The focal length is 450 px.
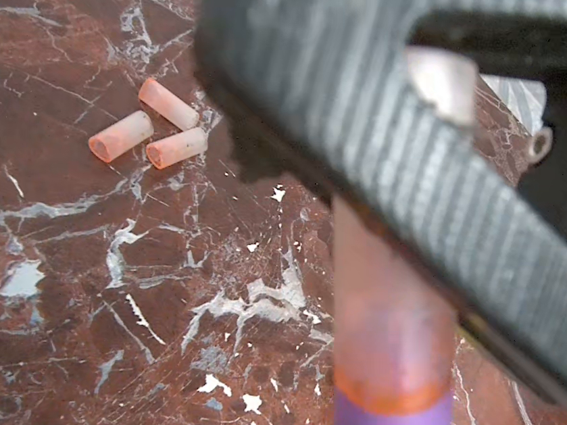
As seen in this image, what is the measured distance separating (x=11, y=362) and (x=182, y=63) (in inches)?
8.97

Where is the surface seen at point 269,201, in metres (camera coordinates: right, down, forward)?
(-0.007, -0.006, 0.337)

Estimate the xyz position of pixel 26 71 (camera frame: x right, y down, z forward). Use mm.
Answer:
(-146, -75, 322)

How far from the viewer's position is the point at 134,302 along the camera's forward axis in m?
0.265

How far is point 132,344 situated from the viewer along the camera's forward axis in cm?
25.2

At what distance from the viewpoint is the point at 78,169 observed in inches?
11.70

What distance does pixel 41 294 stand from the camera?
25.2 cm

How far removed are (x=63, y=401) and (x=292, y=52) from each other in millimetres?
233

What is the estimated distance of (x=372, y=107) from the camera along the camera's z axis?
39 mm

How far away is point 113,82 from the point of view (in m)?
0.342

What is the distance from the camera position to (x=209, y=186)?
0.325 m

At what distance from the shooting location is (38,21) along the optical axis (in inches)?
13.64

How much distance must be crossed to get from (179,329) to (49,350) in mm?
58

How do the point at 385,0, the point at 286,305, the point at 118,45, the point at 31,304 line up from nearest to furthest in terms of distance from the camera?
the point at 385,0 → the point at 31,304 → the point at 286,305 → the point at 118,45

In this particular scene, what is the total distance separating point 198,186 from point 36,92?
0.101m

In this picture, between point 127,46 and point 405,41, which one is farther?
point 127,46

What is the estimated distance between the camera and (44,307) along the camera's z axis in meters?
0.249

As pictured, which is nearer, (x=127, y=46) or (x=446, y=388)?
(x=446, y=388)

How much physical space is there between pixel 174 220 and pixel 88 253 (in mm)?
50

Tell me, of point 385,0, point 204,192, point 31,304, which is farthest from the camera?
point 204,192

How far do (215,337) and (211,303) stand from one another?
0.020m

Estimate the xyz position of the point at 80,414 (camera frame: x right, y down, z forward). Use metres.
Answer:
(-0.089, 0.088, 0.227)

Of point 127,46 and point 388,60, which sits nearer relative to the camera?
point 388,60
